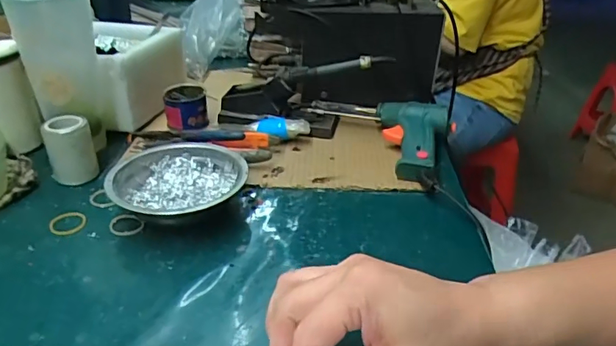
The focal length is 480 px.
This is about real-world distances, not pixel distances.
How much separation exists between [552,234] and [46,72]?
193.2 cm

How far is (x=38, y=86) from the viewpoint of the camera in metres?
0.510

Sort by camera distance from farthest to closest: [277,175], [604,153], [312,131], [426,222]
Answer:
[604,153]
[312,131]
[277,175]
[426,222]

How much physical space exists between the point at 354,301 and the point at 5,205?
1.270 ft

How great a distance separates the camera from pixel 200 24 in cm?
80.8

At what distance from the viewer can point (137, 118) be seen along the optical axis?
1.950 ft

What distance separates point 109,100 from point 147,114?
5.2cm

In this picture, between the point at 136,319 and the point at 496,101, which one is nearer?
the point at 136,319

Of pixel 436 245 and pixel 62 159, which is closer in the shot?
pixel 436 245

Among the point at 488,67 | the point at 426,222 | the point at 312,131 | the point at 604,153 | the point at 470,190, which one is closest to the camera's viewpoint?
the point at 426,222

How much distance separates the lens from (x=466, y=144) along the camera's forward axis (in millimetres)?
1216

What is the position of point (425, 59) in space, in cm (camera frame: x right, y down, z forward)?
(15.4, -14.9, 63.4)

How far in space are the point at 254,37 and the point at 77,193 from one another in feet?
1.174

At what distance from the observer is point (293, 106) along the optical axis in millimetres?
643

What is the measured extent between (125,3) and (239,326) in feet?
2.144

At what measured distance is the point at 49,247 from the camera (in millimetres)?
418

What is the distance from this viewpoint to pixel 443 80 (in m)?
1.221

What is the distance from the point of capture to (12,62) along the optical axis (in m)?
0.509

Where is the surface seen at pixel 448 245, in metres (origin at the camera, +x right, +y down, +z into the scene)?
(0.126, 0.066, 0.434)

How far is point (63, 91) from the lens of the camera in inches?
20.40

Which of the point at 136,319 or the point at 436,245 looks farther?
the point at 436,245

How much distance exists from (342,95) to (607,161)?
5.033 ft

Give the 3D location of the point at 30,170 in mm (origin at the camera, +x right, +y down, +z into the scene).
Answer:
(-282, -2, 489)
